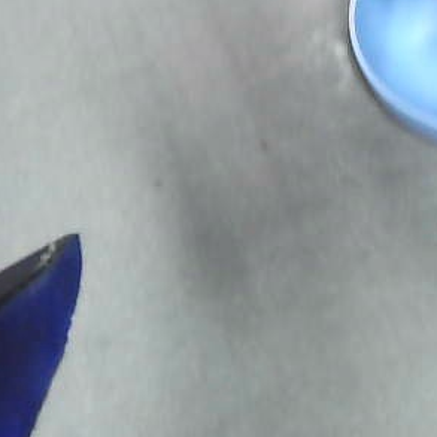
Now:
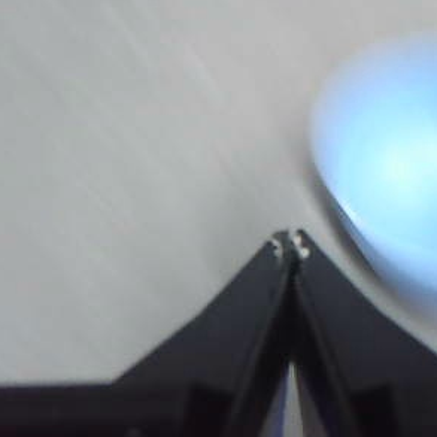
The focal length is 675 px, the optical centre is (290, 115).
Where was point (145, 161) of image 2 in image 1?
[184, 13]
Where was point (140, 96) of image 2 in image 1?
out of view
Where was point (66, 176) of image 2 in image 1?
[114, 31]
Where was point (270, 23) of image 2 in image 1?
out of view
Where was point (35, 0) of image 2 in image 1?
out of view
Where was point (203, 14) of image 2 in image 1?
out of view
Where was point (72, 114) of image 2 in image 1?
out of view
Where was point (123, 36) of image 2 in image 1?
out of view
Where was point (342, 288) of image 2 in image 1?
on the gripper
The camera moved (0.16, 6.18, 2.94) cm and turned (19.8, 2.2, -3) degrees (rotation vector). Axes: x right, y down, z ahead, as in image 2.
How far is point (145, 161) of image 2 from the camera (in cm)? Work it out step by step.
Match in image 1: (184, 13)
Lens distortion: small
With the camera's turn undone = (184, 13) rotated by (-19.8, -2.2, 3) degrees = (156, 243)
Shift in y = 243 - 161 = 82 px
Pixels from centre = 243 - 115 = 128 px
Depth = (focal length * move down - pixels from centre * move ahead) / shift = (675 * 6.18 - 128 * 2.94) / 82 = (4171.5 - 376.32) / 82 = 3795.18 / 82 = 46.3 cm
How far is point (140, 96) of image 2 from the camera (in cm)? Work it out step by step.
Match in image 1: out of view, so can't triangulate
Estimated depth: about 51.9 cm
